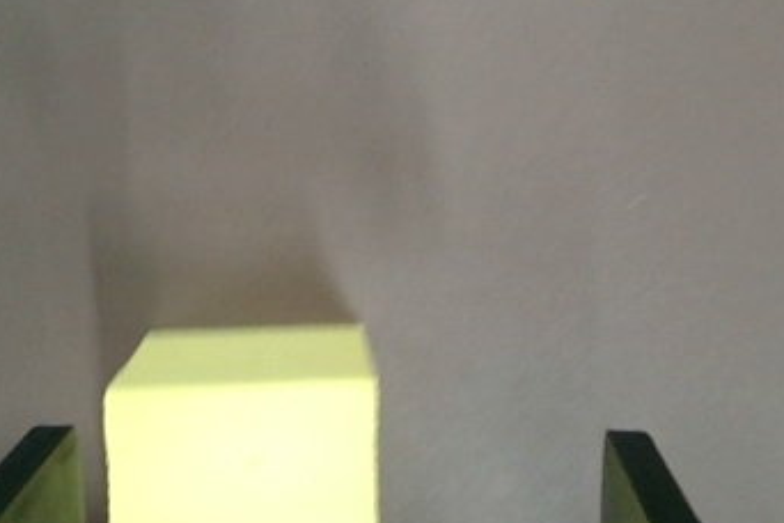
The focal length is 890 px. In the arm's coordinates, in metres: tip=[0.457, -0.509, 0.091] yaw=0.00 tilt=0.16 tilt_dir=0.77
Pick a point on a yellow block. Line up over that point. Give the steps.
Yellow block: pixel (239, 432)
Spot straight below the gripper: (333, 425)
Error right in the picture ≈ -0.021 m
Error up in the picture ≈ -0.001 m
Picture right, in the arm's axes = (cos(yaw), sin(yaw)) = (cos(0.00), sin(0.00)) = (1.000, 0.000)
Picture up, in the arm's axes = (-sin(yaw), cos(yaw)) = (0.000, 1.000)
Move = error right * picture right + error up * picture up = -0.021 * (1.000, 0.000) + (-0.001) * (0.000, 1.000) = (-0.021, -0.001) m
Target = tip + move = (0.457, -0.509) + (-0.021, -0.001) = (0.436, -0.510) m
Distance to move = sqrt((-0.021)^2 + (-0.001)^2) = 0.021 m
Lined up before moving (within 0.02 m)? 0.021 >= 0.02, so no
